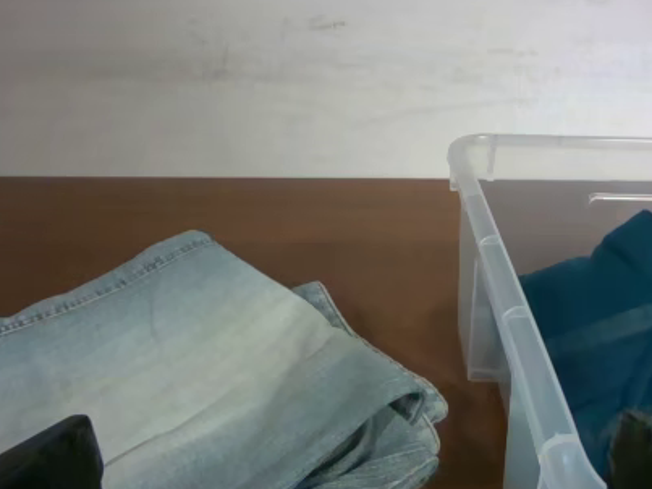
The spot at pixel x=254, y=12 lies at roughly 54 cm from the camera.
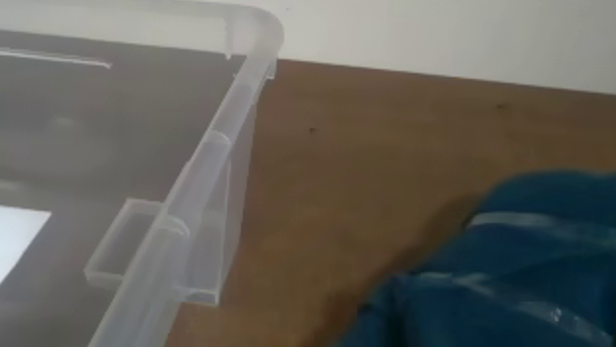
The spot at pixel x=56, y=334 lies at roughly 31 cm from the camera.
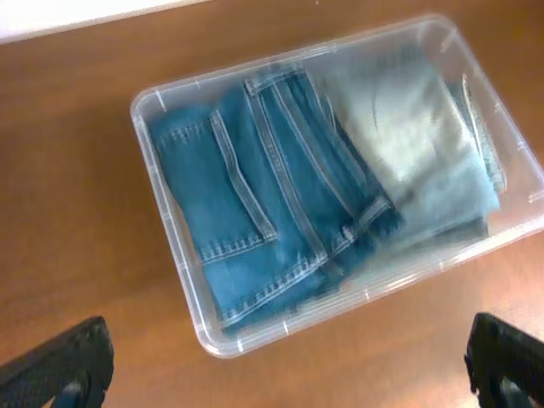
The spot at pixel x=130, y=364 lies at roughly 44 cm from the camera.
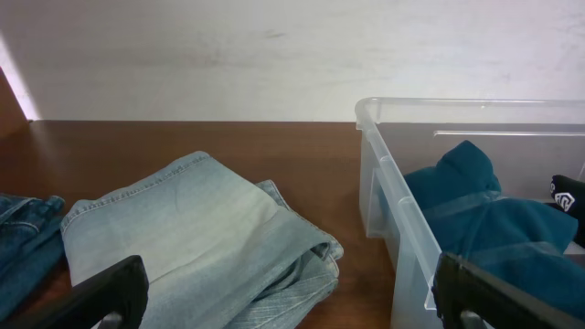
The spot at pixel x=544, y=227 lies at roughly 23 cm from the camera.
